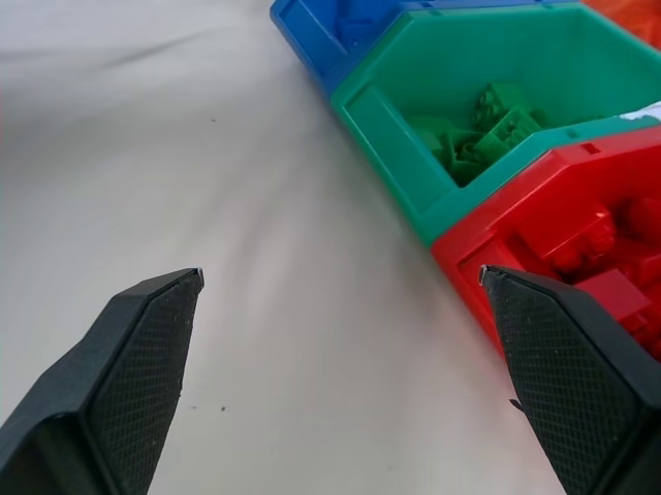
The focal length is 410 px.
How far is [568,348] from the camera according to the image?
0.069 m

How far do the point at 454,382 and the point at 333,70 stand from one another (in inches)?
7.20

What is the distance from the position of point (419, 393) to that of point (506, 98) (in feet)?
0.666

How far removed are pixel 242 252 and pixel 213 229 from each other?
2.3 cm

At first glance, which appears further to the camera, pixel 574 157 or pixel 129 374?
pixel 574 157

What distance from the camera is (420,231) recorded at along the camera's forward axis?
0.188 metres

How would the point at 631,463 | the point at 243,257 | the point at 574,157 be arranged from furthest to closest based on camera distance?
the point at 243,257 → the point at 574,157 → the point at 631,463

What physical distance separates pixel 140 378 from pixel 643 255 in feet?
0.664

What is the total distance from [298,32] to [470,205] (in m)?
0.188

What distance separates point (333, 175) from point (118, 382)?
0.208 metres

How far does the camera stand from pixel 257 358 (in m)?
0.181

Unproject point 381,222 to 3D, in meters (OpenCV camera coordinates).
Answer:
(0.032, -0.014, 0.234)

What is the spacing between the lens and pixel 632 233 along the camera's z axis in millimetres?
187

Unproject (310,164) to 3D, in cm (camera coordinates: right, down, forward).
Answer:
(-1.0, -5.3, 26.2)

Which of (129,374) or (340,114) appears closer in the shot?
(129,374)

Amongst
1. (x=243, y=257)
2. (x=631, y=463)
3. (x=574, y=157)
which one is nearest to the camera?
(x=631, y=463)

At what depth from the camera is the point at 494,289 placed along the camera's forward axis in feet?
0.323

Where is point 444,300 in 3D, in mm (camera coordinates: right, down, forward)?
(60, 27, 204)

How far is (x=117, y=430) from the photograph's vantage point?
6.1 centimetres

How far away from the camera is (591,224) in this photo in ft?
0.541

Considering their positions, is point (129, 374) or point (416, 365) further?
point (416, 365)

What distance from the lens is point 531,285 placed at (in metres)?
0.082

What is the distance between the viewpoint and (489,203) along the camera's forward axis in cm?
16.1
